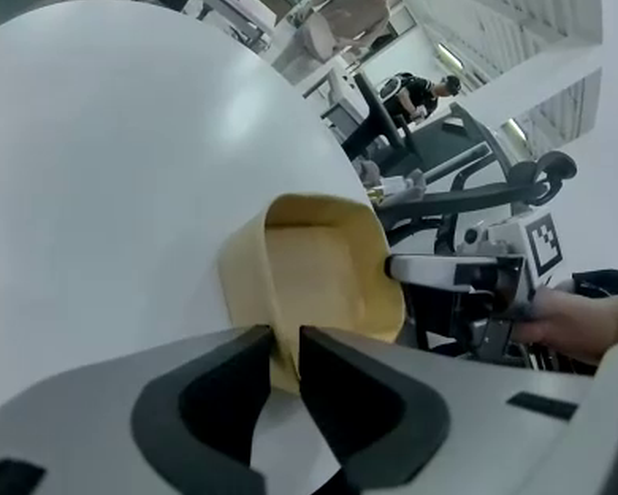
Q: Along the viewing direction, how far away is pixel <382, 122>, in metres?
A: 0.528 m.
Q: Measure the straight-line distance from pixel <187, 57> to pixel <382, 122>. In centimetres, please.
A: 47.7 cm.
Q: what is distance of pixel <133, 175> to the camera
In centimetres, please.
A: 12.7 cm.
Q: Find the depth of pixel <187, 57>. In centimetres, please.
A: 18.2 cm.
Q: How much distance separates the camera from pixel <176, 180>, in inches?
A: 6.0 in.
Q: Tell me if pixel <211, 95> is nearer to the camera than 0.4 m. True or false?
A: True.
